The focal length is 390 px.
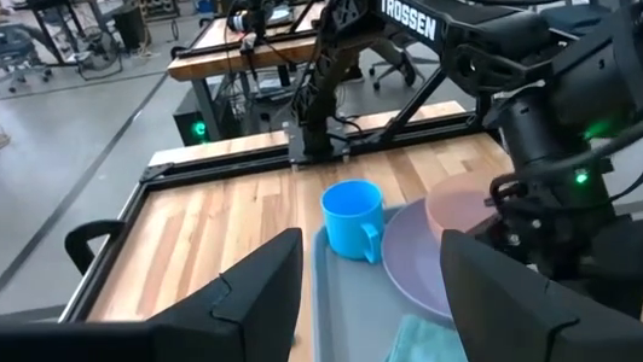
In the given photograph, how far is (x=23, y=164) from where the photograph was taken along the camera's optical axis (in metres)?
3.21

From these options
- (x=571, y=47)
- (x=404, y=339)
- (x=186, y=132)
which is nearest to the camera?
(x=571, y=47)

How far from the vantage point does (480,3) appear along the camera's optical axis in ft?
1.19

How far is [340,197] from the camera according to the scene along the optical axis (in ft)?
1.90

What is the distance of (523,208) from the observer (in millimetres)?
278

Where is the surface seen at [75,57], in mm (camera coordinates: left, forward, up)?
(3209, 5254, 1622)

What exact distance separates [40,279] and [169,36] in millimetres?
4933

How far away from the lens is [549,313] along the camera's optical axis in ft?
0.20

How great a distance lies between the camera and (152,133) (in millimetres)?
3310

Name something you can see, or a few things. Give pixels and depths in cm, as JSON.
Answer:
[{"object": "lavender plate", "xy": [418, 257], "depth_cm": 54.6}, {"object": "blue cup", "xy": [352, 217], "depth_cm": 51.4}]

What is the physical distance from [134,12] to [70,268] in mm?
4816

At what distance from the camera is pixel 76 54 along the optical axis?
17.305 feet

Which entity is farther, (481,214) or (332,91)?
(332,91)

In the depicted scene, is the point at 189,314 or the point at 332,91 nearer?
the point at 189,314

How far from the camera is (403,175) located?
73.2cm

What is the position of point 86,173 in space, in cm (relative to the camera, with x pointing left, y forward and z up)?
(170.1, 291.4, 5.7)

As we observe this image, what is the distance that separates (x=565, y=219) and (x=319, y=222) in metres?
0.44

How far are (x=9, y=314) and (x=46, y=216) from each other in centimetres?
81.0
